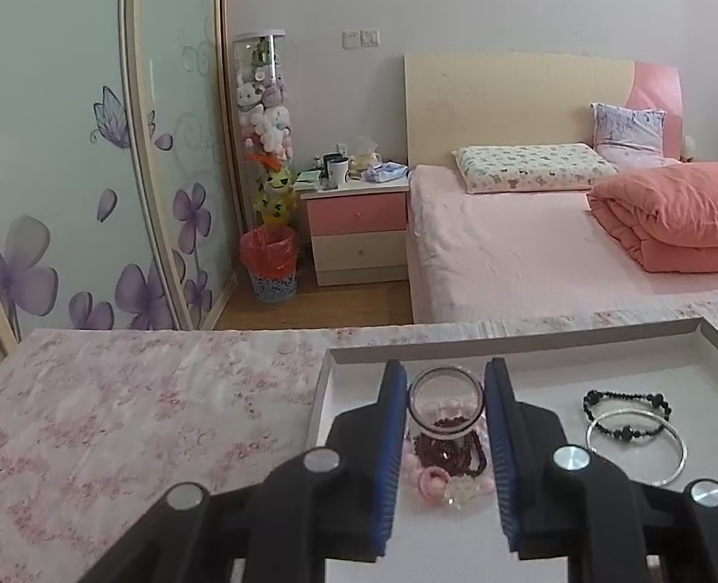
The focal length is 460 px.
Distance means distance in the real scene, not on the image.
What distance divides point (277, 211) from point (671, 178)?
1652mm

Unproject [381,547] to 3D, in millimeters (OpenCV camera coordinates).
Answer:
(2, 44, 69)

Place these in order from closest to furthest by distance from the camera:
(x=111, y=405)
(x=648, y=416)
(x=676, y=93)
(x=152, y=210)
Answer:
(x=648, y=416), (x=111, y=405), (x=152, y=210), (x=676, y=93)

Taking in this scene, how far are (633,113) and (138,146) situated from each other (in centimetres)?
215.2

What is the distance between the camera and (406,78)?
193.9cm

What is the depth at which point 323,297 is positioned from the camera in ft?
6.685

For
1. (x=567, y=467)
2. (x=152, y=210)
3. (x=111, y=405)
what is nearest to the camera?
(x=567, y=467)

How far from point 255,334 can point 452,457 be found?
0.245 metres

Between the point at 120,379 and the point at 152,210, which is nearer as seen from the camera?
the point at 120,379

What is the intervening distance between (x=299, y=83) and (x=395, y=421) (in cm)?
222.3

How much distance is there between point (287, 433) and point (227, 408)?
0.204 feet

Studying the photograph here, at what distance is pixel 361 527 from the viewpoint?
0.069 m

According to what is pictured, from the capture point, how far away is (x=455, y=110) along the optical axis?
1.981m

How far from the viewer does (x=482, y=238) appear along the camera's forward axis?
53.09 inches

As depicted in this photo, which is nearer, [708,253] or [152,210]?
[708,253]

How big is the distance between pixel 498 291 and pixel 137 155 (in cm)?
121.4

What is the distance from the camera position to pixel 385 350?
13.63 inches

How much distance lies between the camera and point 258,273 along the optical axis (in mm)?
1975

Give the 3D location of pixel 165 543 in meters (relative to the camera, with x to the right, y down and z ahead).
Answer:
(-0.034, 0.041, 0.063)

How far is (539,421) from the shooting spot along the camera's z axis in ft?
0.292

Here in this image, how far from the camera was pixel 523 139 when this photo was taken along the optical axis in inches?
78.85

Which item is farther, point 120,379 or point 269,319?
point 269,319

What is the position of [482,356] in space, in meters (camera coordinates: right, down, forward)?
(0.095, 0.052, 0.341)
